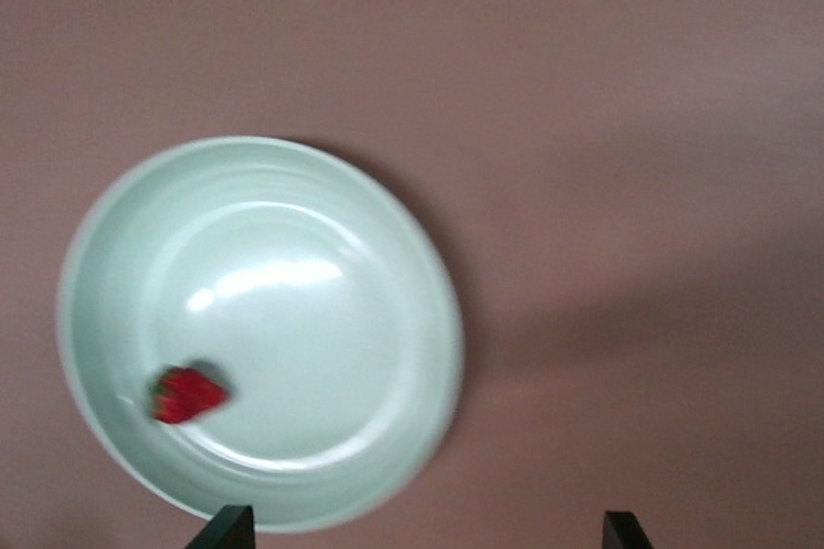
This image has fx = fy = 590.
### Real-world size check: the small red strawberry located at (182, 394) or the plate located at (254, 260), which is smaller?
The small red strawberry

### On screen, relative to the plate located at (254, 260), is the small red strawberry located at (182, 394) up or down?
Down

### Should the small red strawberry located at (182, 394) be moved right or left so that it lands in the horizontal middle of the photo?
Right

